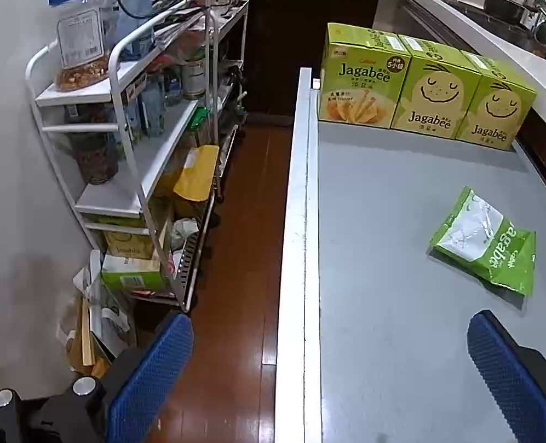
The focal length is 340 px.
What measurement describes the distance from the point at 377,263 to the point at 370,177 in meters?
0.118

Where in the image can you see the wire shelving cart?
(134, 141)

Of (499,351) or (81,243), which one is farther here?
(81,243)

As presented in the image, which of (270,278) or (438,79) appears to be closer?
(438,79)

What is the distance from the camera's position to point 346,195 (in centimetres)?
34.2

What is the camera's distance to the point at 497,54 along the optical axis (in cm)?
46.7

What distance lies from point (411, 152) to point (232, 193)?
100.1 cm

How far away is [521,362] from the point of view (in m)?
0.062

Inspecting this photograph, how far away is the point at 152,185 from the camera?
667mm

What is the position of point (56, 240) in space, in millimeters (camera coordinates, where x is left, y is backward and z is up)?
(439, -575, -35)

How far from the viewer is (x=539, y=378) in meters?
0.056

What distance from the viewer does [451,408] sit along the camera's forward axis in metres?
0.194

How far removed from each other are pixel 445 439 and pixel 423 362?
0.214 ft

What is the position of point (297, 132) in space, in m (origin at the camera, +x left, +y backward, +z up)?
(-0.026, -0.383, 0.104)

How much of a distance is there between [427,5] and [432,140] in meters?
0.722

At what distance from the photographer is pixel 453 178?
1.219 feet

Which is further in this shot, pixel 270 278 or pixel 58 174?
pixel 270 278

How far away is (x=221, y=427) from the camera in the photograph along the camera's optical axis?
775mm

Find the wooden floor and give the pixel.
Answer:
(233, 251)
